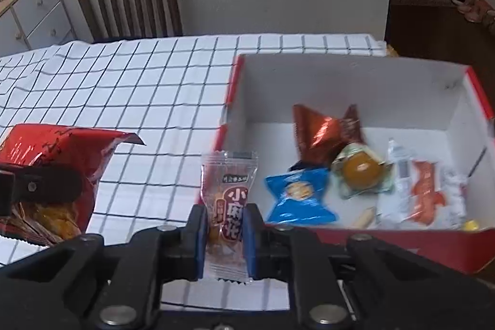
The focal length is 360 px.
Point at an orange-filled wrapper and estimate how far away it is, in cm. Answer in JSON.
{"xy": [84, 149], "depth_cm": 19.8}
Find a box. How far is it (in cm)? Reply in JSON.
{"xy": [433, 106], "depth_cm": 39.0}
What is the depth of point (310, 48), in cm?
57.8
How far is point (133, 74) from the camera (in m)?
0.591
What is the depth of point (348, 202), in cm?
36.5
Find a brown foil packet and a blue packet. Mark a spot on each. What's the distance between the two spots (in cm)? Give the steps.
Brown foil packet: pixel (321, 137), depth ≈ 37.2 cm
Blue packet: pixel (300, 191), depth ≈ 33.3 cm
Offset across the image ≈ 6.0 cm
Depth offset = 37.2 − 33.3 = 3.9 cm
Straight-line distance = √(offset across the image² + depth offset²) = √(6.0² + 3.9²) = 7.2 cm
